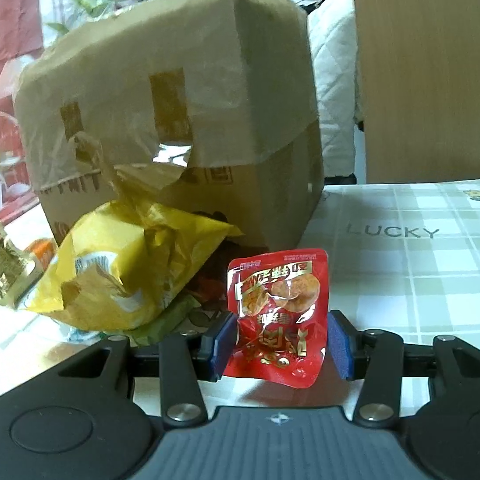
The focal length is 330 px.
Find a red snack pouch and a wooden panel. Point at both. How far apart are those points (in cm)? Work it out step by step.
Red snack pouch: at (278, 306), depth ≈ 13.7 cm
Wooden panel: at (435, 63), depth ≈ 43.4 cm
Gap across the image ≈ 40.4 cm
Depth gap = 43.4 - 13.7 = 29.7 cm
Straight-line distance = √(gap across the image² + depth gap²) = √(40.4² + 29.7²) = 50.1 cm
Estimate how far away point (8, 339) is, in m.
0.220
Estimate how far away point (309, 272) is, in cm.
14.2
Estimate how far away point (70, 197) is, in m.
0.284
